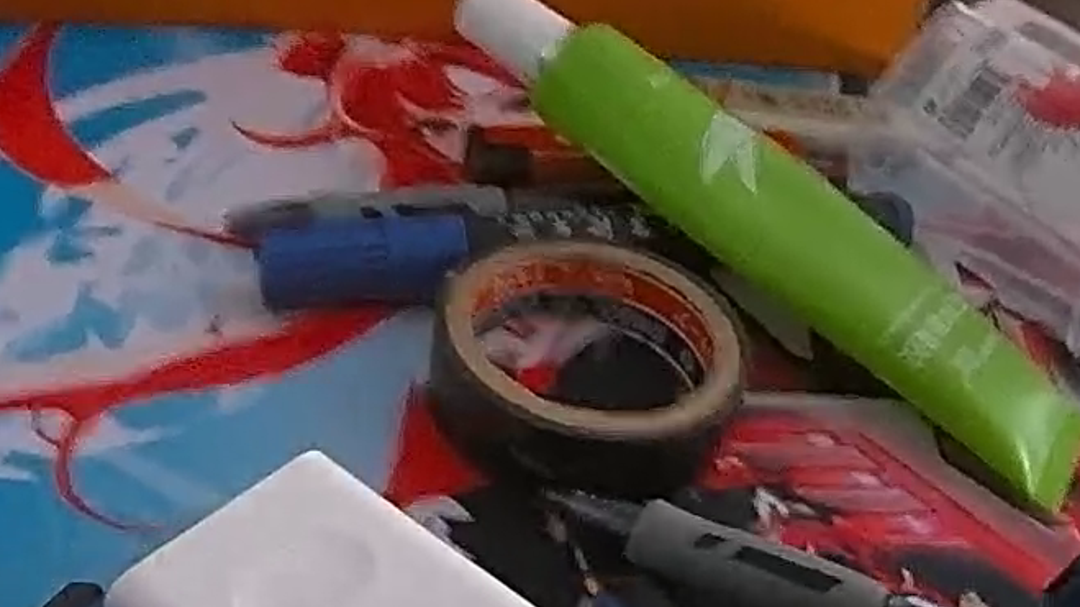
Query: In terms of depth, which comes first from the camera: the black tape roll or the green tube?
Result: the black tape roll
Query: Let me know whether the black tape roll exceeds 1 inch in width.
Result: yes
